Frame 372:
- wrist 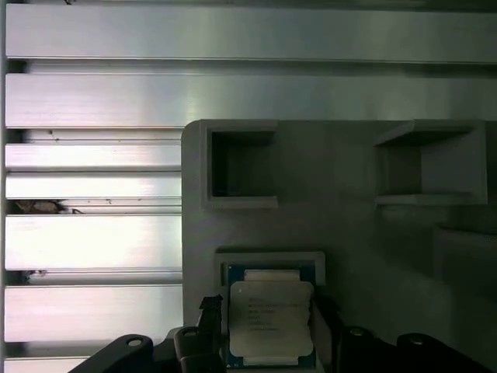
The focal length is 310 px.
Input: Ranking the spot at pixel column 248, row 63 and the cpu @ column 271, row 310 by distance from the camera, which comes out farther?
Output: The spot at pixel column 248, row 63.
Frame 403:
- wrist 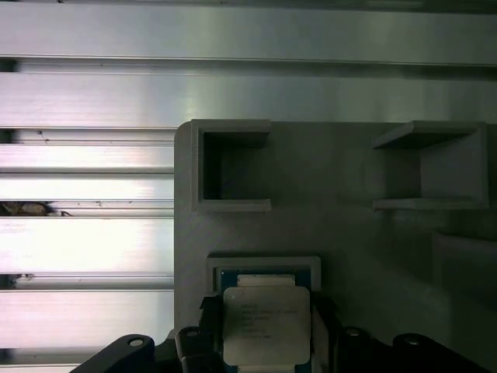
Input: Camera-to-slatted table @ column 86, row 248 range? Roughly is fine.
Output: About 168 mm.
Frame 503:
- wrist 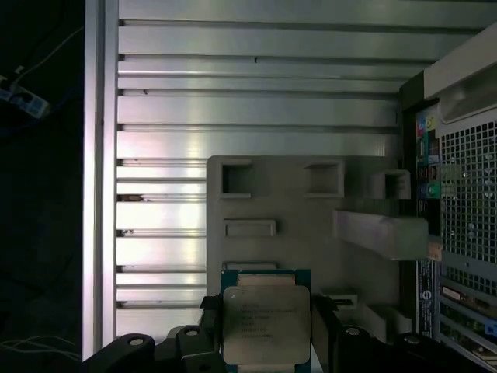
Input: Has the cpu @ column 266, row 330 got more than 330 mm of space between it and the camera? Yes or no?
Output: No.
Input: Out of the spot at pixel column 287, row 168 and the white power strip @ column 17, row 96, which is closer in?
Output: The spot at pixel column 287, row 168.
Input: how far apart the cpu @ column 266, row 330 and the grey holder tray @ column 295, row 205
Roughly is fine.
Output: About 211 mm.
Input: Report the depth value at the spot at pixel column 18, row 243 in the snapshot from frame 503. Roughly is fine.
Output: About 1136 mm.
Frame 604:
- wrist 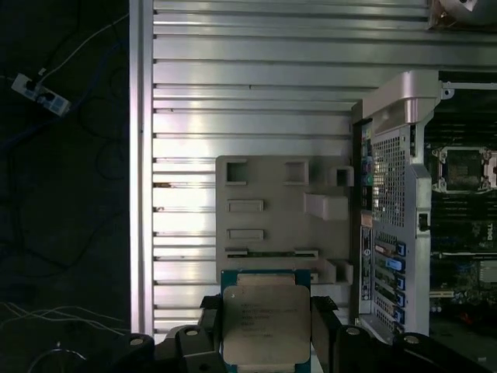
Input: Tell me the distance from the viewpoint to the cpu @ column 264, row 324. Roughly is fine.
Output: About 142 mm.
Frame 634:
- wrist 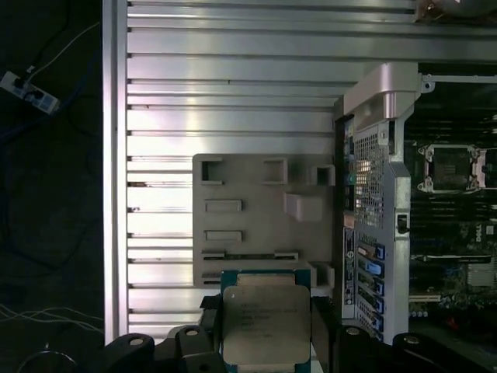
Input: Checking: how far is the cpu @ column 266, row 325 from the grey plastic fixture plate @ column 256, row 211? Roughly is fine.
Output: About 331 mm.
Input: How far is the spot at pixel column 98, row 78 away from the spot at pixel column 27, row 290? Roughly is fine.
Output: About 919 mm.
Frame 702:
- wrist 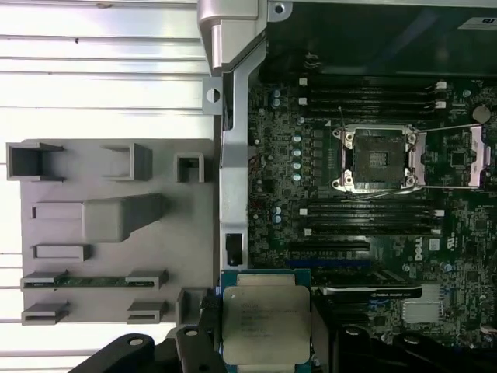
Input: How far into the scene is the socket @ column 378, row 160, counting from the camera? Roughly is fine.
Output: About 339 mm.
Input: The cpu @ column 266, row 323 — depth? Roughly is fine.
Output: About 145 mm.
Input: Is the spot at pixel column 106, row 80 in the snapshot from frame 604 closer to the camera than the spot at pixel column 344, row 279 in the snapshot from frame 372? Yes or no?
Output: No.
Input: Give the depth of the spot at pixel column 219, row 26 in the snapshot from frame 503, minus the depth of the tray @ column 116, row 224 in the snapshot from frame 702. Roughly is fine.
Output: 143 mm.
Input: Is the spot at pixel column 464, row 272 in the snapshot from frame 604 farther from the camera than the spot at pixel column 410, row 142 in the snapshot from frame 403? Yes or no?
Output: Yes.
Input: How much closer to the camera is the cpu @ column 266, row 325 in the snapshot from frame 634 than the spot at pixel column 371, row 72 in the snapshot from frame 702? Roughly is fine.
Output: 187 mm.
